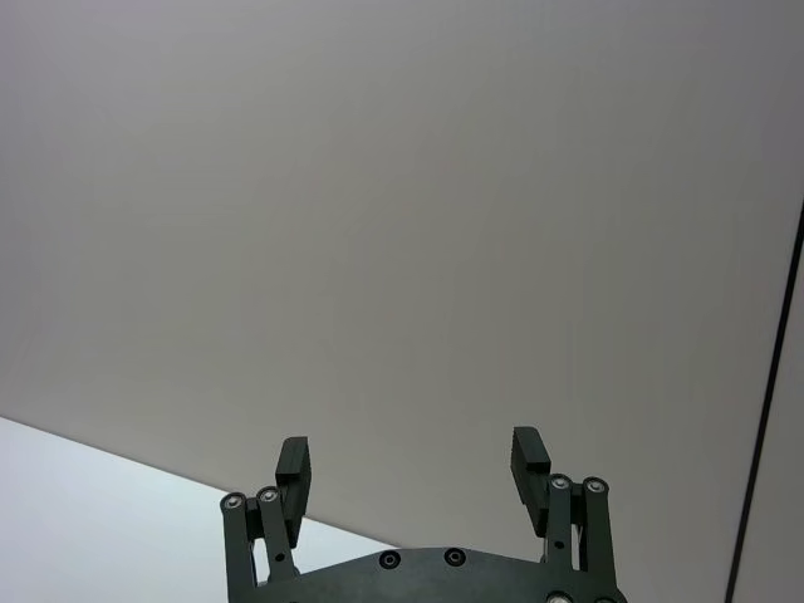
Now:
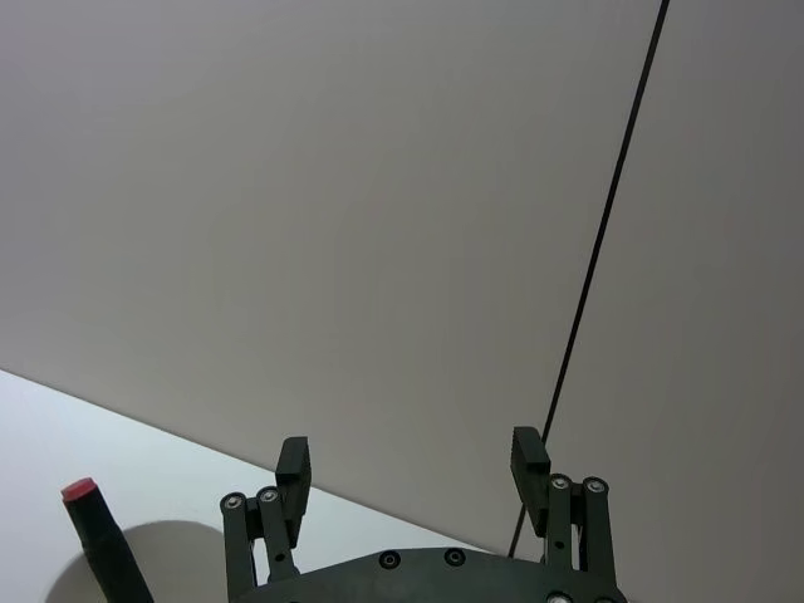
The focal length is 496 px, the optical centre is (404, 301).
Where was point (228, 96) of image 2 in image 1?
[338, 167]
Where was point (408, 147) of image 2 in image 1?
[539, 196]
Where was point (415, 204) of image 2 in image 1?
[551, 255]
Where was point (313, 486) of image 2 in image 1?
hidden
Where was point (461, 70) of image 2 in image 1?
[593, 108]
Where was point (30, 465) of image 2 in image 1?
[155, 572]
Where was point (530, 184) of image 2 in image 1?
[688, 219]
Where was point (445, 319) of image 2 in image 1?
[598, 380]
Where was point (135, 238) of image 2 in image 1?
[246, 320]
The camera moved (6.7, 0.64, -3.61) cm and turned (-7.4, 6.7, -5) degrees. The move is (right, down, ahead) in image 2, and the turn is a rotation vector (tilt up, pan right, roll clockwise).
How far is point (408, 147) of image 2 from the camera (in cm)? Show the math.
Same point in image 1: (539, 196)
Lens distortion: small
With the camera's turn undone = (539, 196) rotated by (7.4, -6.7, 5) degrees = (493, 140)
Shift in x = 493 - 408 = 85 px
Pixels from centre = 493 - 404 = 89 px
Depth = (focal length × move right - pixels from centre × move ahead) / shift = (496 × 6.7 - 89 × (-3.61)) / 85 = (3323.2 - (-321.29)) / 85 = 3644.49 / 85 = 42.9 cm
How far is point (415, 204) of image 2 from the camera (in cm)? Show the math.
Same point in image 1: (551, 255)
Lens distortion: small
With the camera's turn undone = (551, 255) rotated by (7.4, -6.7, 5) degrees = (498, 202)
Shift in x = 498 - 415 = 83 px
Pixels from centre = 498 - 404 = 94 px
Depth = (focal length × move right - pixels from centre × move ahead) / shift = (496 × 6.7 - 94 × (-3.61)) / 83 = (3323.2 - (-339.34)) / 83 = 3662.54 / 83 = 44.1 cm
